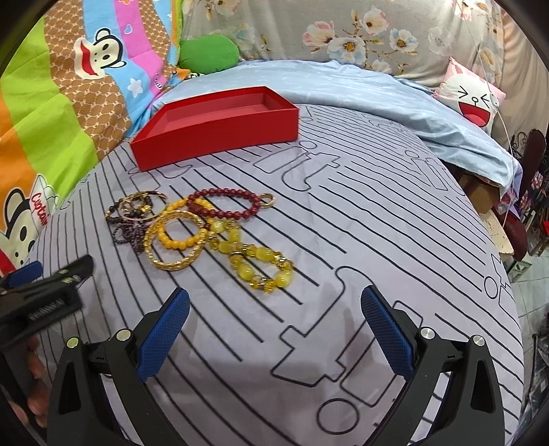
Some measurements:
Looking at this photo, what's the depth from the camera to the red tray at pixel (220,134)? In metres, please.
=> 0.25 metres
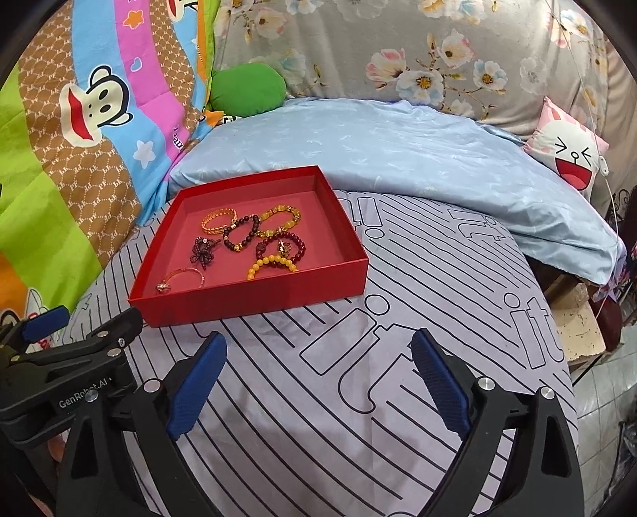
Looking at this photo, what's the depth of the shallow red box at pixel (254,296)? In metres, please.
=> 0.22 metres
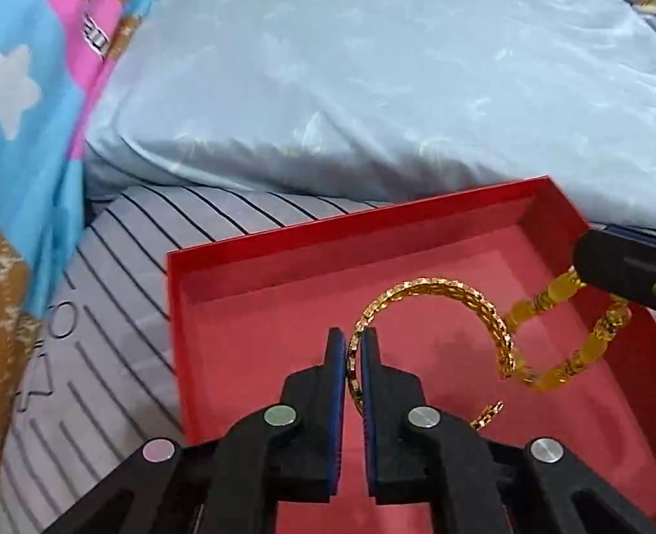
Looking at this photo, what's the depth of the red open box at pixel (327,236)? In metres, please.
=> 0.21 metres
